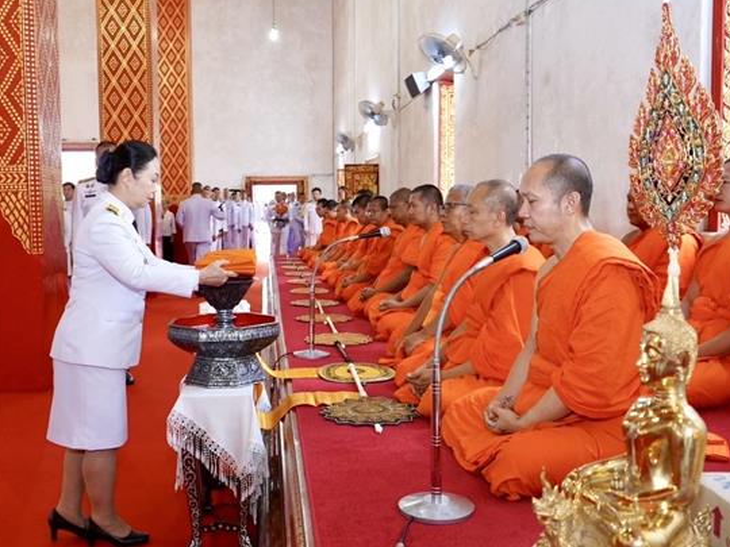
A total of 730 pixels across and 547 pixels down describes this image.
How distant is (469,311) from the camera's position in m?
3.98

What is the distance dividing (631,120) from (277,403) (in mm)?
2477

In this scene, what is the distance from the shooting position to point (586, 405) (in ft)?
8.39

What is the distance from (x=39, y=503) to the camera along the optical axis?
376 centimetres

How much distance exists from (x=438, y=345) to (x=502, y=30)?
5.26 m

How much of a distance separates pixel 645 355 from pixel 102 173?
2492mm

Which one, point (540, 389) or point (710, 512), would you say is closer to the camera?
point (710, 512)

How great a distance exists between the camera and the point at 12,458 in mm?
4395

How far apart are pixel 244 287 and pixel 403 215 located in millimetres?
3977

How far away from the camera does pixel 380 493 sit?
2.68 metres

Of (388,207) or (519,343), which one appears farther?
(388,207)

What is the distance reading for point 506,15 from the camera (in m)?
6.75

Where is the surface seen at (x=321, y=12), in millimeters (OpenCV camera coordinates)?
(-1104, -6559, 20637)

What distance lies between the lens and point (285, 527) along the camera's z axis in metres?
2.72

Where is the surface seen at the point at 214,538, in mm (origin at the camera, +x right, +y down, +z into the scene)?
(-622, 1094, 3416)

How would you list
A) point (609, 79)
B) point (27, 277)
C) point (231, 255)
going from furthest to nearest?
1. point (27, 277)
2. point (609, 79)
3. point (231, 255)

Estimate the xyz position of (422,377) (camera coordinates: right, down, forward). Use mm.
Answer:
(253, 458, 3619)

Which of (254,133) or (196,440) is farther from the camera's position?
(254,133)

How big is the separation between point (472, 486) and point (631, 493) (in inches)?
55.0

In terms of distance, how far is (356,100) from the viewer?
16350 millimetres

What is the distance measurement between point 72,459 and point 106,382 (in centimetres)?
34

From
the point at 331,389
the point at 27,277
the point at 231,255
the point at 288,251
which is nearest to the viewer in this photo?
the point at 231,255

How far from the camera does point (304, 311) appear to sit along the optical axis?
6896mm
